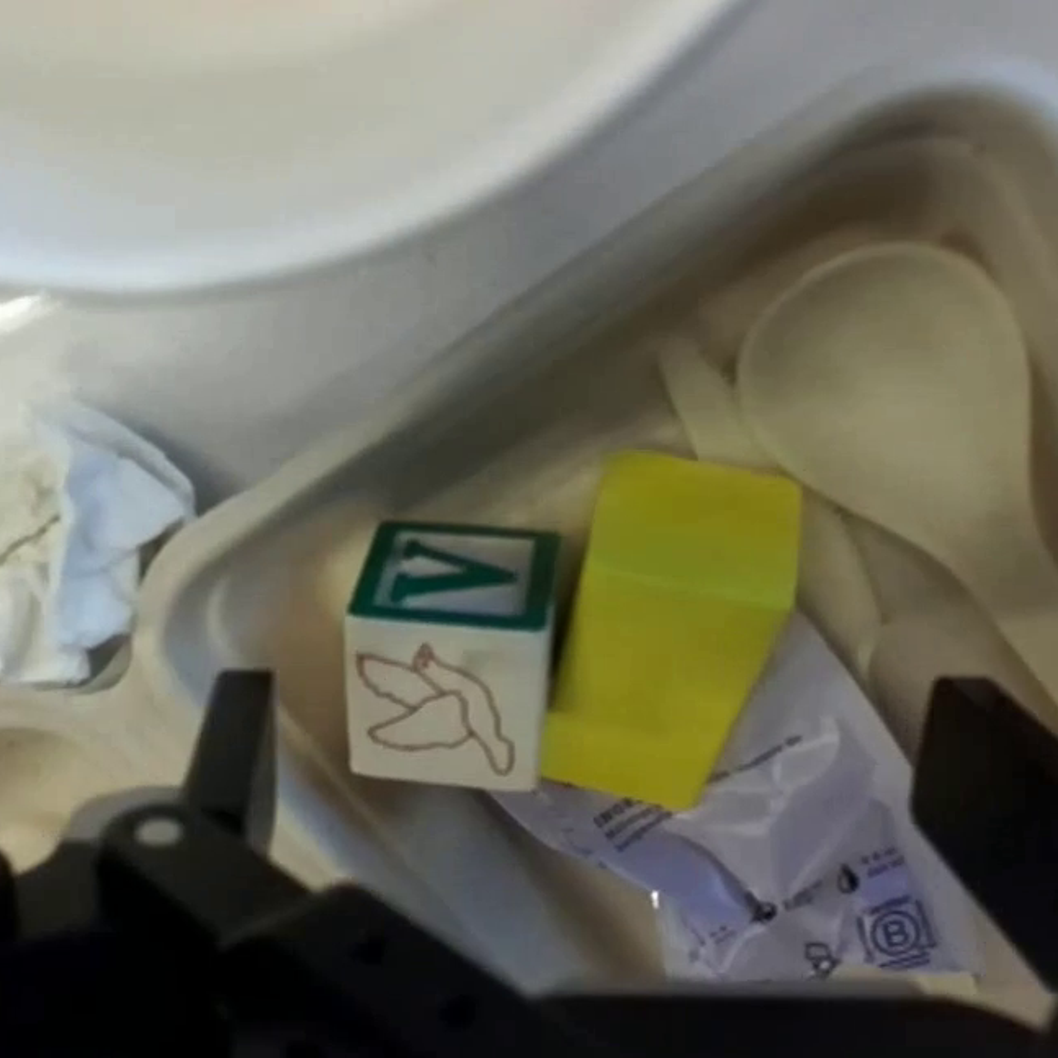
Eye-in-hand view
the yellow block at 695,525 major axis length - 2 inches.
